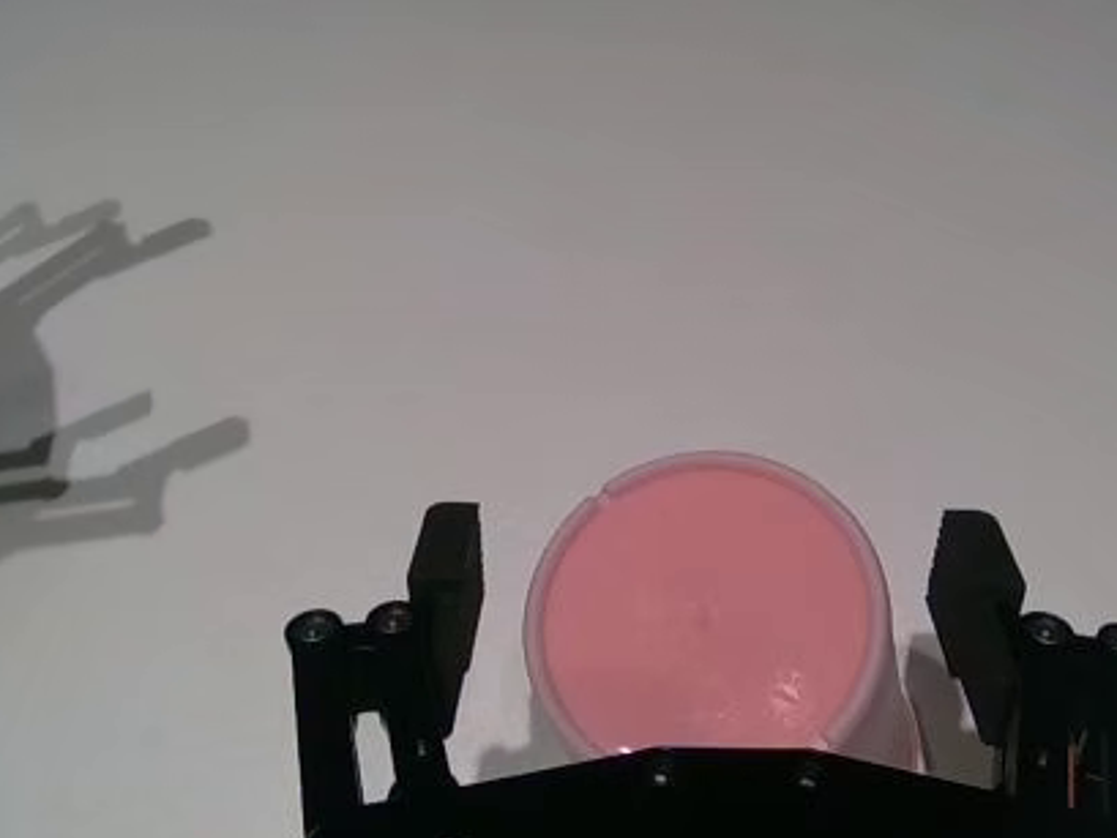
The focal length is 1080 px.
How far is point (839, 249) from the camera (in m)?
0.29
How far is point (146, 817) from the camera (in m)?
0.24
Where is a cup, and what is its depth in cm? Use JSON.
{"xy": [705, 607], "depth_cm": 15.6}
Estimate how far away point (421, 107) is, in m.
0.34
